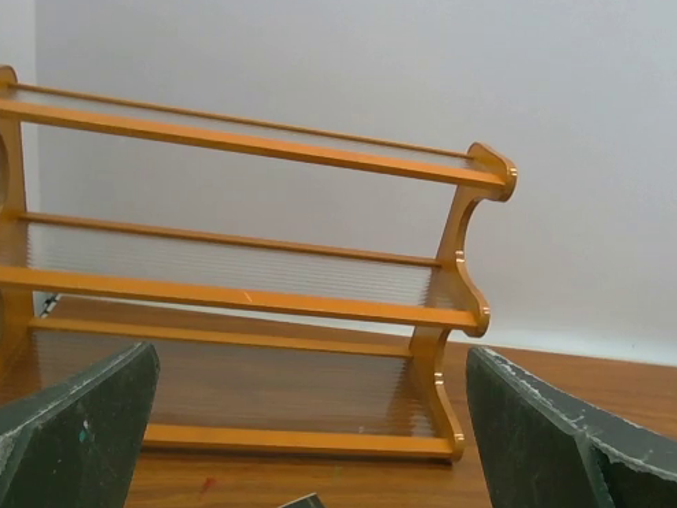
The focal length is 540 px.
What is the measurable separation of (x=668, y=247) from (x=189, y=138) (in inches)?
28.35

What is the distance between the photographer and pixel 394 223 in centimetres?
75.4

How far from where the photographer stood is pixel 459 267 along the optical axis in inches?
23.39

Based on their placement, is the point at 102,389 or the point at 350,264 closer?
the point at 102,389

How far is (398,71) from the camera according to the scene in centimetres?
66.4

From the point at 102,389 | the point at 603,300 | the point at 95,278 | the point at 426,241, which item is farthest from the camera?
the point at 603,300

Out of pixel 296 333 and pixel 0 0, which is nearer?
pixel 0 0

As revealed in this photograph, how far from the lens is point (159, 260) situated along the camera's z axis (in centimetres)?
53.8

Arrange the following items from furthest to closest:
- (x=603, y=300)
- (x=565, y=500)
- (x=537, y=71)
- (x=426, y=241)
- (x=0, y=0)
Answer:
(x=603, y=300) > (x=426, y=241) > (x=537, y=71) > (x=0, y=0) > (x=565, y=500)

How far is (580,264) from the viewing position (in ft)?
2.627

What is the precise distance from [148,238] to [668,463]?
56.5cm

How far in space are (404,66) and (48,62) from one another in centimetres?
42.2

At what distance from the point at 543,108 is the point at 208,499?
1.986 feet

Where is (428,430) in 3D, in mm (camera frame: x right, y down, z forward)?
(99, 196, 584)

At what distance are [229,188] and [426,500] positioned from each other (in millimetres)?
449

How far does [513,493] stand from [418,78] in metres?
0.624

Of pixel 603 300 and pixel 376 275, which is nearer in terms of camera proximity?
pixel 376 275

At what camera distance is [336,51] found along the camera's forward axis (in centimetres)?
64.8

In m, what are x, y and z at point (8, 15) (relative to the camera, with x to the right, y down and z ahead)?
(-0.333, -0.241, 0.542)

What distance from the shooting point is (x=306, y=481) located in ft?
1.671

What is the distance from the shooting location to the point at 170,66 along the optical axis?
63.9cm

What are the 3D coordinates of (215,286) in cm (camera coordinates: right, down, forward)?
(-11.3, 3.1, 49.3)

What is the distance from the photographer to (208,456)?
514 millimetres
